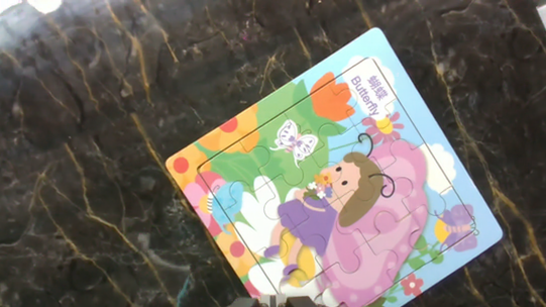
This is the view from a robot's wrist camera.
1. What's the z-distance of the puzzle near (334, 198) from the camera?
26.8 centimeters
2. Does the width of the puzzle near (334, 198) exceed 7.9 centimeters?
yes
